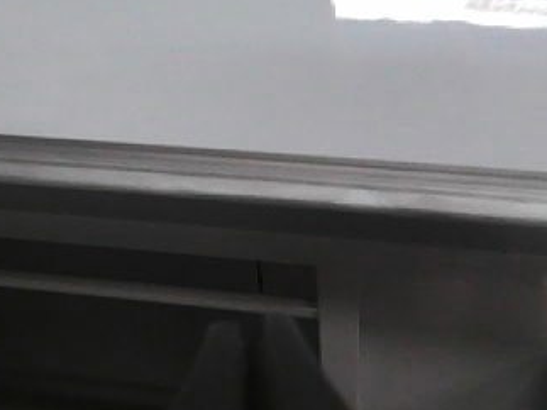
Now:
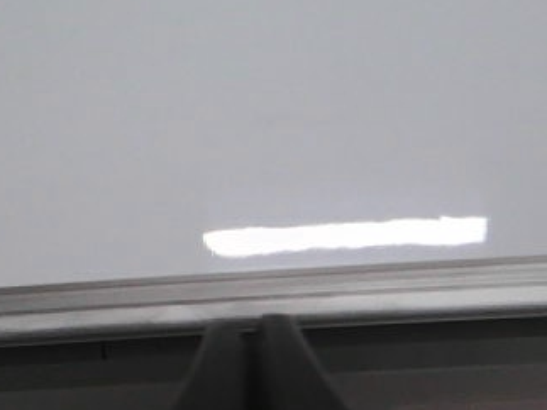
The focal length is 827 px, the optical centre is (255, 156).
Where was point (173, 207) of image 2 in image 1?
[365, 86]
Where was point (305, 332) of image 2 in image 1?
[491, 230]
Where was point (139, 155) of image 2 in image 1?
[334, 25]
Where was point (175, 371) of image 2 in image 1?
[347, 242]
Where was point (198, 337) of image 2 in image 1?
[377, 220]
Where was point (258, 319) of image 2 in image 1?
[444, 214]
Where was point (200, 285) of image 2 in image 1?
[386, 170]
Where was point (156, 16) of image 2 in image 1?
out of view
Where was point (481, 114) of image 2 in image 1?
out of view
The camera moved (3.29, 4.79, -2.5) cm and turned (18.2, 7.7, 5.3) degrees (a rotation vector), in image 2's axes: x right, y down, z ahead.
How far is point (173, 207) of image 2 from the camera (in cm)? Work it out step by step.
Same point in image 1: (365, 86)
Lens distortion: small
With the camera's turn undone = (365, 86) rotated by (-18.2, -7.7, -5.3) degrees = (259, 347)
Disparity in y = 347 - 207 = 140 px
Pixels from centre = 347 - 156 = 191 px
Depth = (focal length * move down - pixels from centre * move ahead) / disparity = (827 * 4.79 - 191 * (-2.5)) / 140 = (3961.33 - (-477.5)) / 140 = 4438.83 / 140 = 31.7 cm
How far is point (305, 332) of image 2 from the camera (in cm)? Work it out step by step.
Same point in image 1: (491, 230)
Lens distortion: small
With the camera's turn undone = (491, 230) rotated by (-18.2, -7.7, -5.3) degrees = (406, 487)
Disparity in y = 487 - 332 = 155 px
Pixels from centre = 487 - 156 = 331 px
Depth = (focal length * move down - pixels from centre * move ahead) / disparity = (827 * 4.79 - 331 * (-2.5)) / 155 = (3961.33 - (-827.5)) / 155 = 4788.83 / 155 = 30.9 cm
